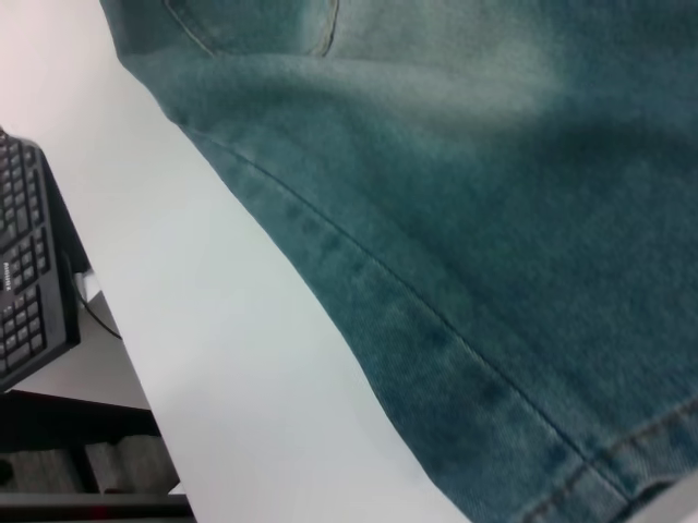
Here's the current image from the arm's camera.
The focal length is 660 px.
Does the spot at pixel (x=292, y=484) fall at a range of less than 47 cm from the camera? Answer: yes
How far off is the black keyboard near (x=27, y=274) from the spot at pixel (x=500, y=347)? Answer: 71.5 cm
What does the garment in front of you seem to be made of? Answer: It seems to be made of denim.
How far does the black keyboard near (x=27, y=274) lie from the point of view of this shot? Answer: 79.5 cm
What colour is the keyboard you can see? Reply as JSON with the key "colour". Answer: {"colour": "black"}
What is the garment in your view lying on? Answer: a white tabletop
